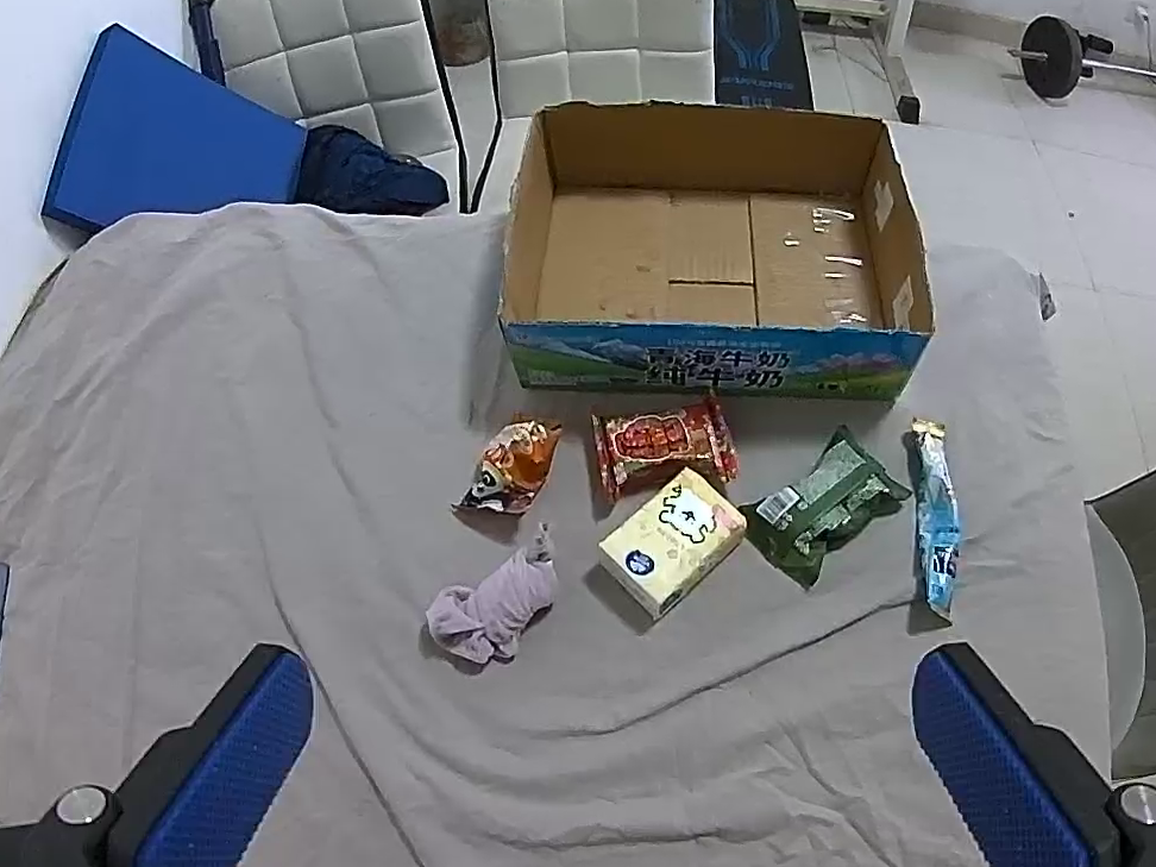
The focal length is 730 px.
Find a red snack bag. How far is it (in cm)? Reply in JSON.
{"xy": [666, 441], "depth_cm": 56.5}
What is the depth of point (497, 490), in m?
0.542
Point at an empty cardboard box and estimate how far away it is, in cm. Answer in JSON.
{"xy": [717, 245], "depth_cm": 67.0}
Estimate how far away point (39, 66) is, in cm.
61.2
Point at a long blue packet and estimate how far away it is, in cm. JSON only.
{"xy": [934, 528], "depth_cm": 52.6}
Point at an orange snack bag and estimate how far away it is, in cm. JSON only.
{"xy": [511, 464], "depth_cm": 55.0}
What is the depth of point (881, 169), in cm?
61.5
